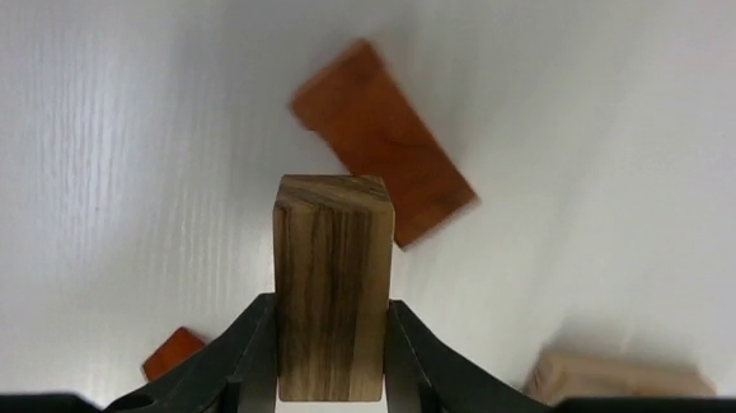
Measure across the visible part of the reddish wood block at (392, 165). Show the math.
Real size ≈ 5.9 cm
Endpoints: (325, 68), (435, 226)
Size in the image = √((435 - 325)² + (226 - 68)²) = 193 px
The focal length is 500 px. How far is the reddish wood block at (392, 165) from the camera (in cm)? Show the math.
Distance = focal length × real size / size in the image = 500 × 5.9 / 193 = 15.3 cm
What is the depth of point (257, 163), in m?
0.18
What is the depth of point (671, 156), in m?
0.18
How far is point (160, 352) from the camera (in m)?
0.21
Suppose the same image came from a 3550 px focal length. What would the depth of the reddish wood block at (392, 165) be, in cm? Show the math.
Distance = focal length × real size / size in the image = 3550 × 5.9 / 193 = 108.5 cm
